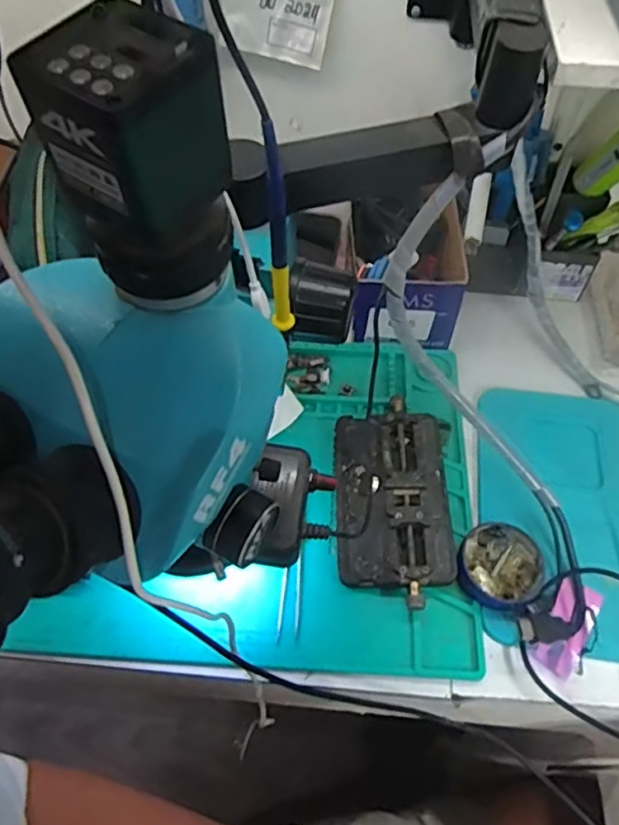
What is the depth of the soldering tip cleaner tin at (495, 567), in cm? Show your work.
Endpoints: (500, 522), (500, 612)
Real span ≈ 6.7 cm
Span in the image = 612 - 522 = 90 px
Focal length ≈ 610 px
Depth = focal length × real span / span in the image = 610 × 6.7 / 90 = 45.4 cm
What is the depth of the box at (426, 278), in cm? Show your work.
Endpoints: (388, 199), (388, 341)
Real span ≈ 13.8 cm
Span in the image = 341 - 199 = 142 px
Depth = focal length × real span / span in the image = 610 × 13.8 / 142 = 59.3 cm
